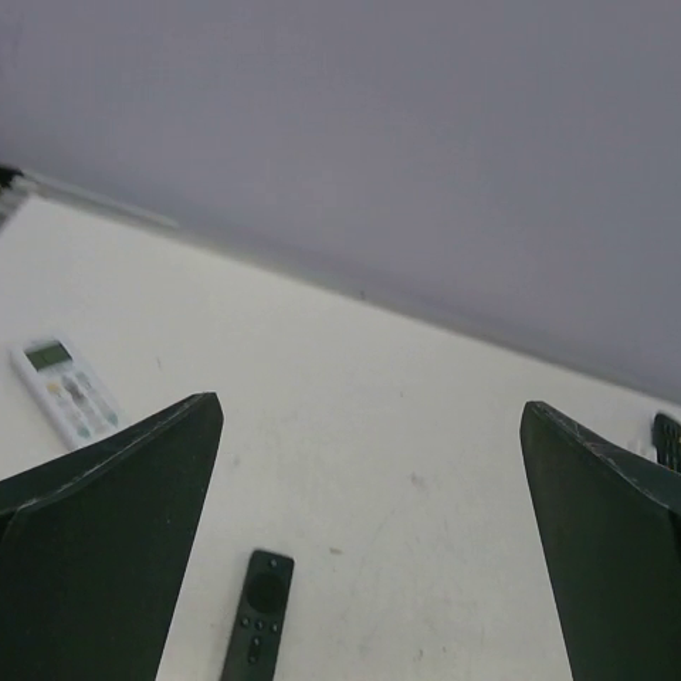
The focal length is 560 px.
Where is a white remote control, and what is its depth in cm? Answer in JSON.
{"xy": [85, 414], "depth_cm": 46.9}
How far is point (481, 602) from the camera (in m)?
0.537
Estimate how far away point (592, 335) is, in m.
0.868
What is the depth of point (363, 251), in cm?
74.9
